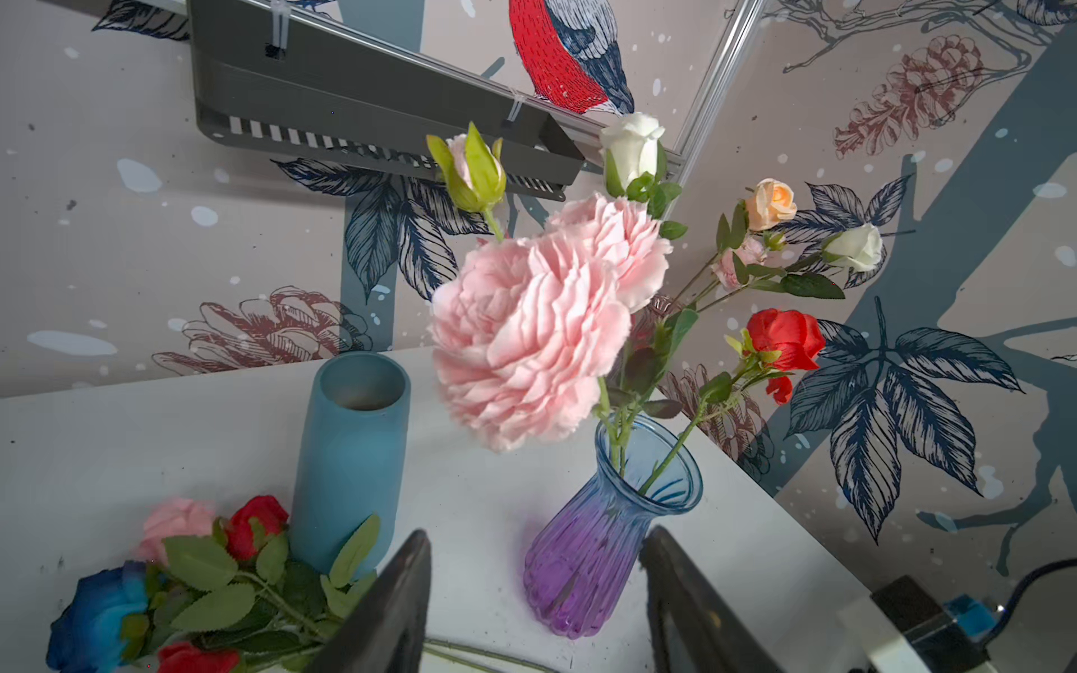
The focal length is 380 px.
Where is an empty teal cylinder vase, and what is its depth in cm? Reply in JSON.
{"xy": [349, 460], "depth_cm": 29.3}
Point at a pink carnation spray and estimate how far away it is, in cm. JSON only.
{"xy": [525, 337], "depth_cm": 11.7}
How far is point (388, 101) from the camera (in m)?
0.446
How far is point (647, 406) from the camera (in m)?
0.239
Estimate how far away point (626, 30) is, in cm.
62.3
